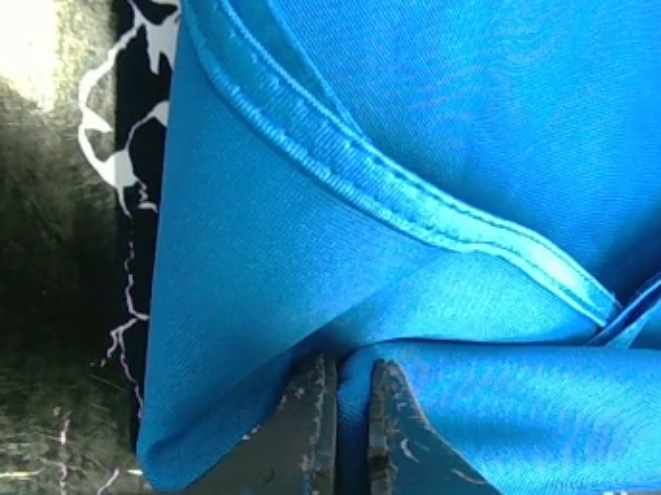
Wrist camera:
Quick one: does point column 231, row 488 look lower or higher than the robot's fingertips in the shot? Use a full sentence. In the shot, point column 231, row 488 appears lower than the robot's fingertips.
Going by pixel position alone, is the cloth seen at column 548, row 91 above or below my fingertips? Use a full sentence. The cloth seen at column 548, row 91 appears above the fingertips in the frame.
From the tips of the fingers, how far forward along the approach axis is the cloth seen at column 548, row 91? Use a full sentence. Counting only the direction the gripper points, the cloth is ahead of the jaw tips by 61 mm.
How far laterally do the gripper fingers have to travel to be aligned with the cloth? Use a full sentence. The lateral shift required before the jaws line up with the cloth is 42 mm to the right.
